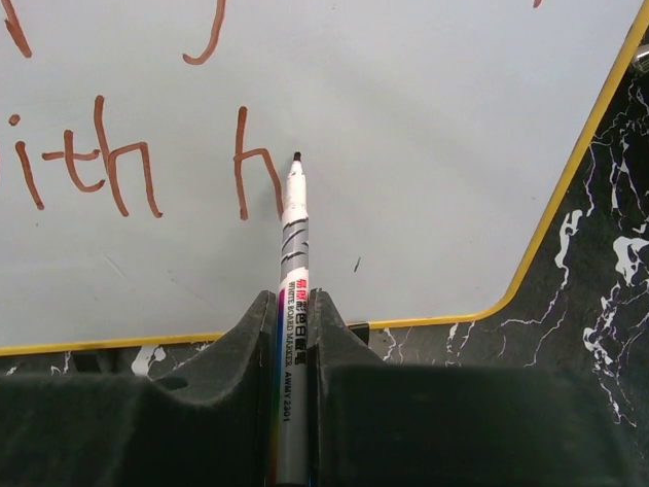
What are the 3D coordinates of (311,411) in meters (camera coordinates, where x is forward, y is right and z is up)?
(0.103, -0.003, -0.039)

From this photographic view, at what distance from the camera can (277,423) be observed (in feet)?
0.343

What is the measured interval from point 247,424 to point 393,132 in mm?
152

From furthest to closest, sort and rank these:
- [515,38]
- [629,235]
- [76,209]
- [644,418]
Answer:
[629,235] > [644,418] > [76,209] > [515,38]

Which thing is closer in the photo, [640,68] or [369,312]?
[369,312]

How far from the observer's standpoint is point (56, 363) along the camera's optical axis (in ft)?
0.893

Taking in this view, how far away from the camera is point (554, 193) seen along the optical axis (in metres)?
0.227

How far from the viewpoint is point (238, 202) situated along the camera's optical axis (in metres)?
0.207

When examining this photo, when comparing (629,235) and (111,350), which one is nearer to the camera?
(111,350)

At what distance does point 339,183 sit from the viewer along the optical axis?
0.681ft

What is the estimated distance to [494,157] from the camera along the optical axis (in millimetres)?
208

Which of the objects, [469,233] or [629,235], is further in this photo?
[629,235]

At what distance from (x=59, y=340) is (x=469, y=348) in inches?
10.48

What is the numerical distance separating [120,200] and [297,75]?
96mm

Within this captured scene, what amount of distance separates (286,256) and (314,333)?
48 mm

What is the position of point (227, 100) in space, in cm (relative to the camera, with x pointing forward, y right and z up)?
(17.5, -3.8, 5.6)

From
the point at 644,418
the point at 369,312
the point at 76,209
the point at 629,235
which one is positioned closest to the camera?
the point at 76,209

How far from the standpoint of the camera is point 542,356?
0.327 m

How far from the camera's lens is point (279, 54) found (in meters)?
0.166

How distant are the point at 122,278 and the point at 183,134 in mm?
91

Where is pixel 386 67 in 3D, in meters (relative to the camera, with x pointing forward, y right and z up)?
(0.174, 0.024, 0.068)

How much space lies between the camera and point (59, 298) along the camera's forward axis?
0.759ft

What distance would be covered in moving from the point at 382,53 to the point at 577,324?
0.893ft
